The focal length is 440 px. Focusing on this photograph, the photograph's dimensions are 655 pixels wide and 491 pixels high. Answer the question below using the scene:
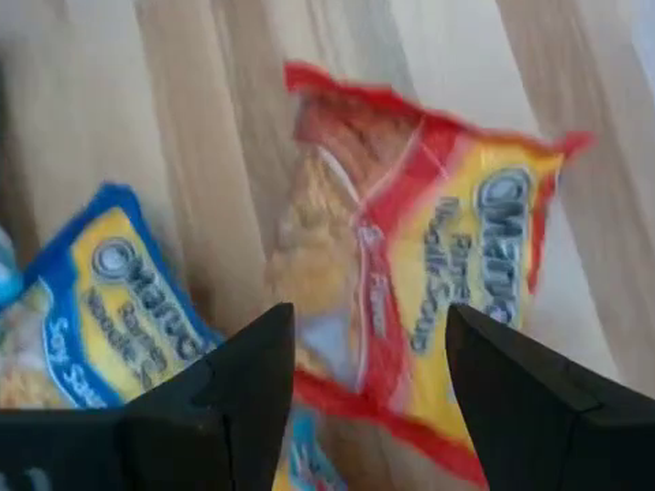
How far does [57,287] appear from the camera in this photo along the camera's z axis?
0.650ft

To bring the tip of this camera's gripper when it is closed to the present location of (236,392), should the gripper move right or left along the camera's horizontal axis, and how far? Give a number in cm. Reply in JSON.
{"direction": "left", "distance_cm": 2.4}

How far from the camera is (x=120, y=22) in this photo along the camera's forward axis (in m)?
0.246

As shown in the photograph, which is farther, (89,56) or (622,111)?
(89,56)

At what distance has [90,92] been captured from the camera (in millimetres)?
246

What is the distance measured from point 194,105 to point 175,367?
0.427 feet

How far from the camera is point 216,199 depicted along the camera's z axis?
0.218 meters

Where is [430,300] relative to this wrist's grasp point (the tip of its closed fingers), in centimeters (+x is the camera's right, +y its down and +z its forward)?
(2.7, 0.2, 5.6)

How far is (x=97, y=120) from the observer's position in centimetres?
24.3

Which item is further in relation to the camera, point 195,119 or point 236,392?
point 195,119

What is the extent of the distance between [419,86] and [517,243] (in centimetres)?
8.4

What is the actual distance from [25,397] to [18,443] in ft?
0.655

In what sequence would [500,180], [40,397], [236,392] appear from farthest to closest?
[40,397] → [500,180] → [236,392]

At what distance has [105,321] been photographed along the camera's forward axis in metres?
0.192

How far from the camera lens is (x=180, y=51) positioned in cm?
23.2

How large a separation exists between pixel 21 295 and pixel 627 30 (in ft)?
0.952

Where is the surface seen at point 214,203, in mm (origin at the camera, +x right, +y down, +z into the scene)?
(-55, -20, 218)

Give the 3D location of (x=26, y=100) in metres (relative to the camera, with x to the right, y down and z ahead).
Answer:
(-0.177, -0.085, 0.258)

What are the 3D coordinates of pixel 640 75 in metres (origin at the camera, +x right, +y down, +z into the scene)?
(0.126, -0.068, 0.175)

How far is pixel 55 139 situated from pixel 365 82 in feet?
0.586

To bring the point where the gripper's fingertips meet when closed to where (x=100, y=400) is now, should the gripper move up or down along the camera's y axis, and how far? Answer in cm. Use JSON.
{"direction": "down", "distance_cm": 4.8}

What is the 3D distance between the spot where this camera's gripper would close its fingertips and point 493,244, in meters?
0.075

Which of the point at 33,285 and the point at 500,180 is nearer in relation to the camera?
the point at 500,180

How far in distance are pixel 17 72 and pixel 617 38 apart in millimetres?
317

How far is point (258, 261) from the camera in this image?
209 millimetres

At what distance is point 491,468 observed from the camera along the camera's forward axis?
0.266ft

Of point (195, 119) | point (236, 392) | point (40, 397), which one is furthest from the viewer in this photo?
point (195, 119)
